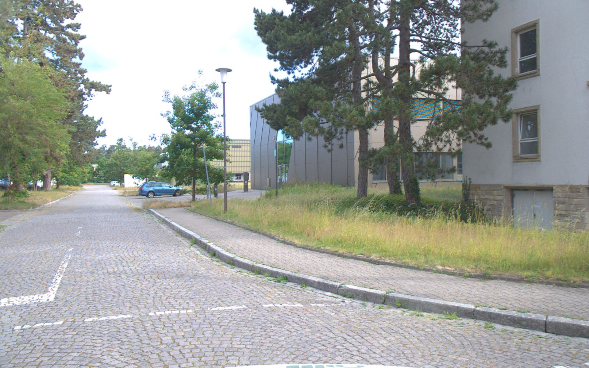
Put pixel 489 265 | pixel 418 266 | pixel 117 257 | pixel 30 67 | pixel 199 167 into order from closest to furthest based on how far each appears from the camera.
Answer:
pixel 489 265
pixel 418 266
pixel 117 257
pixel 199 167
pixel 30 67

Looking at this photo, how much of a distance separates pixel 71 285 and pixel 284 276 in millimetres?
3317

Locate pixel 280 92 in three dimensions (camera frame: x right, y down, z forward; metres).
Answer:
(-0.78, -3.46, 20.38)

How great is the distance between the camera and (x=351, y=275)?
7.93 metres

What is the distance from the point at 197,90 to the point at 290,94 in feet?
38.7

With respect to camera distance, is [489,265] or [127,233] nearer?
[489,265]

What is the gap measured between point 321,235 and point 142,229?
7786mm

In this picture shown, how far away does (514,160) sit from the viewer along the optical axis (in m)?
22.4

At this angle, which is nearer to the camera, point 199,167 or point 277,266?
point 277,266

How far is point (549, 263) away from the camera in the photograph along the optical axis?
7640 millimetres

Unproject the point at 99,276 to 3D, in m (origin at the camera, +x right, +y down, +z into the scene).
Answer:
(-3.33, 1.51, 8.23)

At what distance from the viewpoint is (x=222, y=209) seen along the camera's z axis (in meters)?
20.5

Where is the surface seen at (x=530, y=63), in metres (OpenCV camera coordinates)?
(11.31, -5.47, 24.21)

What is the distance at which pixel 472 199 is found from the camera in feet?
81.9

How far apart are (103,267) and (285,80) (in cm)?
1449

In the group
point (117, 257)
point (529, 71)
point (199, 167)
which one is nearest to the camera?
point (117, 257)

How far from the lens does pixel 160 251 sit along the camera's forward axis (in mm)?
11406

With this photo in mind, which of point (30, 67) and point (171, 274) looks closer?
point (171, 274)

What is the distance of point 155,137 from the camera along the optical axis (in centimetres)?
2949

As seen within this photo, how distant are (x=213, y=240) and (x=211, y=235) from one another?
1.11 m

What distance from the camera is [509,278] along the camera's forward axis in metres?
7.43

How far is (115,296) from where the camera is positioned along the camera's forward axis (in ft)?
22.1

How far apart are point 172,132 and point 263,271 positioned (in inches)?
835
